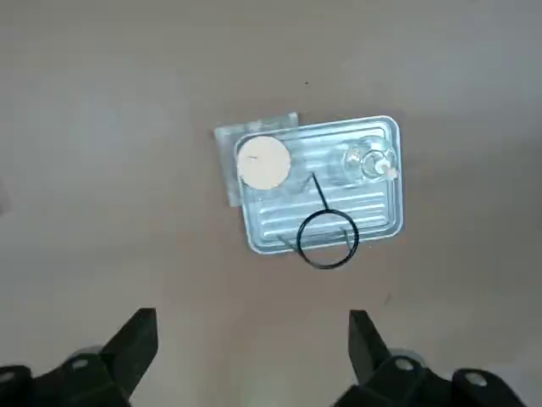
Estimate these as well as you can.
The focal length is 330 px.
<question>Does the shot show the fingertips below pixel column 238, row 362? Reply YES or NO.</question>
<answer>NO.</answer>
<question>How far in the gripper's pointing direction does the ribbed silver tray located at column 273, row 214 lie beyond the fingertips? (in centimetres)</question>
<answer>Looks like 39.0 centimetres.</answer>
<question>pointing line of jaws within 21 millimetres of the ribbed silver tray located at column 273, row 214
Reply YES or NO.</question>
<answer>YES</answer>
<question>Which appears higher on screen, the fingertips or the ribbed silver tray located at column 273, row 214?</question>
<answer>In the photo, the ribbed silver tray located at column 273, row 214 appears higher than the fingertips.</answer>
